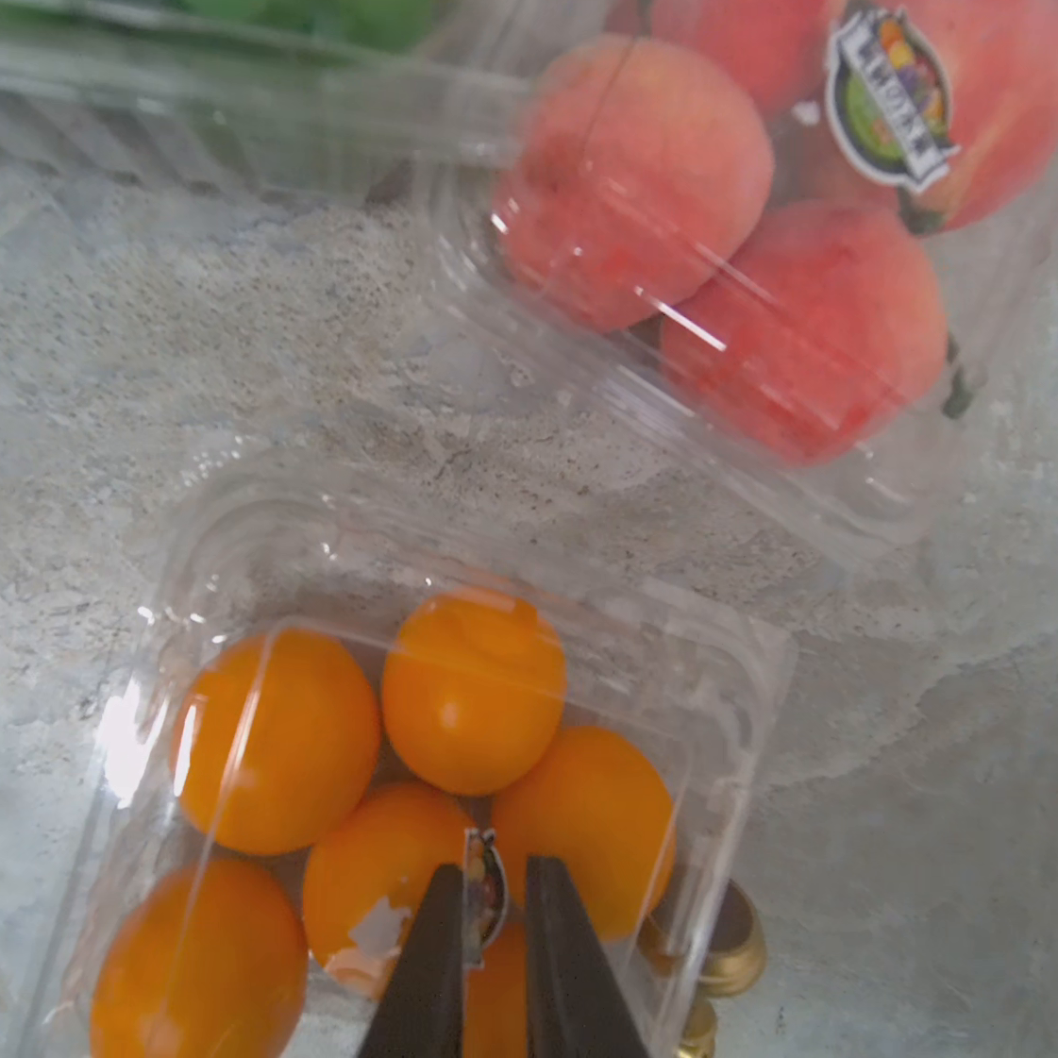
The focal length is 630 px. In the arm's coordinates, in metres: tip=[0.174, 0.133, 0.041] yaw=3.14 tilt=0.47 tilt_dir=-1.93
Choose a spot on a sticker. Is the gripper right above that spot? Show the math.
Sticker: at (883, 73)
Going straight down, the gripper lands at: (494, 875)
Offset right in the image ≈ 0.059 m
Offset up in the image ≈ 0.116 m
Image right, in the arm's axes = (cos(yaw), sin(yaw)) = (cos(3.14), sin(3.14)) = (-1.000, 0.002)
Image up, in the arm's axes = (-sin(yaw), cos(yaw)) = (-0.002, -1.000)
Move = offset right × image right + offset up × image up = 0.059 × (-1.000, 0.002) + 0.116 × (-0.002, -1.000) = (-0.059, -0.116) m
Goal = tip + move = (0.174, 0.133) + (-0.059, -0.116) = (0.115, 0.017) m
Length of the move = √((-0.059)² + (-0.116)²) = 0.130 m
Lined up (within 0.02 m)? 0.130 ≥ 0.02, so no
